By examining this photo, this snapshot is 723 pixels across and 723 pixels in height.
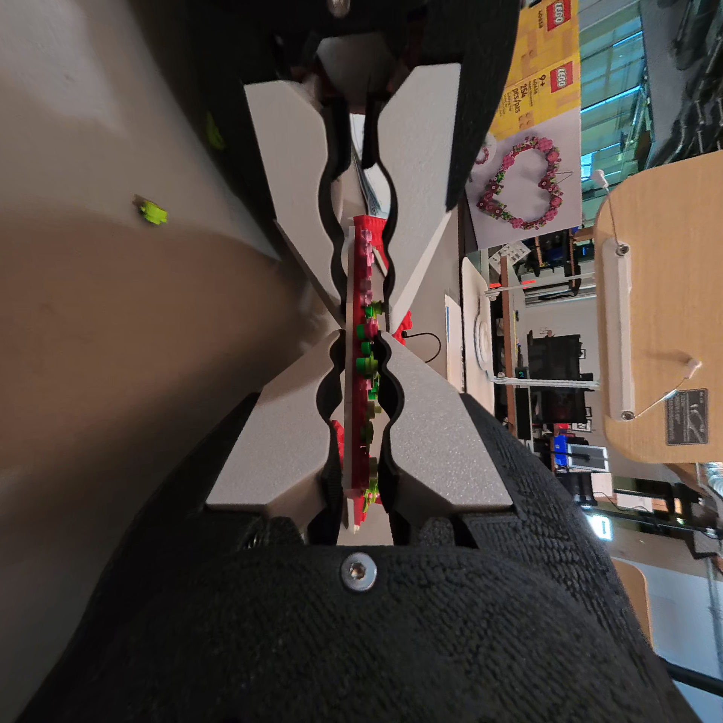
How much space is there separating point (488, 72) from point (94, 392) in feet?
0.477

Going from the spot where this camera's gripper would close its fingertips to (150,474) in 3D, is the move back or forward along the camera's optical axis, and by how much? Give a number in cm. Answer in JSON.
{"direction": "back", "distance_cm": 5.6}

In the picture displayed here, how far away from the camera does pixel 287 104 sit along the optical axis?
3.82 inches

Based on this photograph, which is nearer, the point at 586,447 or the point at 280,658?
the point at 280,658

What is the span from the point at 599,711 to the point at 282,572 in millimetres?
45

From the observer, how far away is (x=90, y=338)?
0.087 m

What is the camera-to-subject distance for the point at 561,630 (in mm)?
44

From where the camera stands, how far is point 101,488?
8.7 cm

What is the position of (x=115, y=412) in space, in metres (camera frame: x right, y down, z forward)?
(-0.074, 0.015, 0.090)

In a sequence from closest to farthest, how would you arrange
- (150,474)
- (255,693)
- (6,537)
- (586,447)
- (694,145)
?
(255,693) < (6,537) < (150,474) < (586,447) < (694,145)

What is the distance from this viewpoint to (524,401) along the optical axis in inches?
59.58

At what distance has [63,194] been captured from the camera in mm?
84

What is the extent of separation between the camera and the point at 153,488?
0.097 metres

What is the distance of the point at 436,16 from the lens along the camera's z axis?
0.081 meters

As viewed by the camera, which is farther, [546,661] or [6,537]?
[6,537]

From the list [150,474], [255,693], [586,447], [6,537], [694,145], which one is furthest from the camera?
[694,145]

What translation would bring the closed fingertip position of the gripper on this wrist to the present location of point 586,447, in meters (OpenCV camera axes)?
(2.191, 0.855, 2.800)

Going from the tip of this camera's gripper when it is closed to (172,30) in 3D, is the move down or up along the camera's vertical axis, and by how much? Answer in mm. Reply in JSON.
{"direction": "up", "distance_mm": 107}

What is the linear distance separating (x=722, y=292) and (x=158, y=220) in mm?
507

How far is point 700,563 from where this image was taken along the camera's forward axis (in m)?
4.747

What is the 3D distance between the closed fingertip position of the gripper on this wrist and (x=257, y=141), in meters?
0.087

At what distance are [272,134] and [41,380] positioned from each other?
0.328 ft

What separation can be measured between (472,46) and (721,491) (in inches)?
264.59

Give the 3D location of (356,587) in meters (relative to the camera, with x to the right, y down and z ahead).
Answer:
(-0.001, 0.037, 0.050)

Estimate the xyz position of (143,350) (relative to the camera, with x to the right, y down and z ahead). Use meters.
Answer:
(-0.070, -0.004, 0.097)

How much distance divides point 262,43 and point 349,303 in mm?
88

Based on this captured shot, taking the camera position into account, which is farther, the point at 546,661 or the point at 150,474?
the point at 150,474
